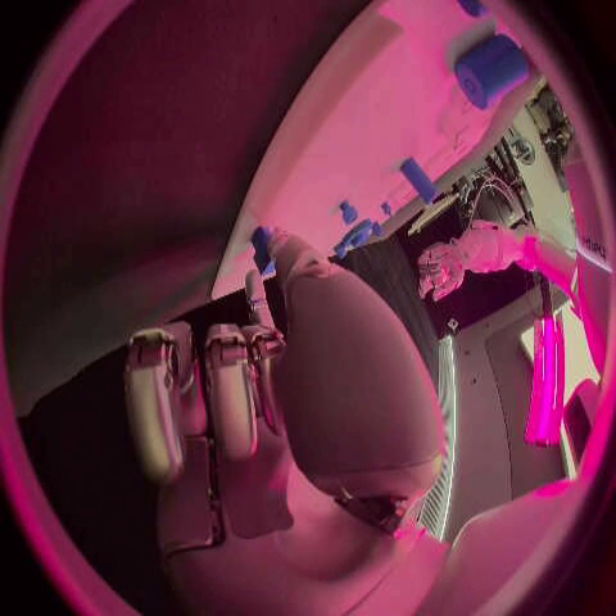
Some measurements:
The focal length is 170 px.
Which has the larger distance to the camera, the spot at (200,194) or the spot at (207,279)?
the spot at (207,279)
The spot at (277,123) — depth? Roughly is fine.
roughly 6 centimeters
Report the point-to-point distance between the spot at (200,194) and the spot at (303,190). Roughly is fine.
roughly 6 centimeters
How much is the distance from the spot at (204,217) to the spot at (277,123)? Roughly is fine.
roughly 6 centimeters
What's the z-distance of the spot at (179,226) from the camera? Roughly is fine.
roughly 8 centimeters
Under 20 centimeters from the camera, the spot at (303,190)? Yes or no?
yes
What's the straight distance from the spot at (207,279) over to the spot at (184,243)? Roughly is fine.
roughly 6 centimeters
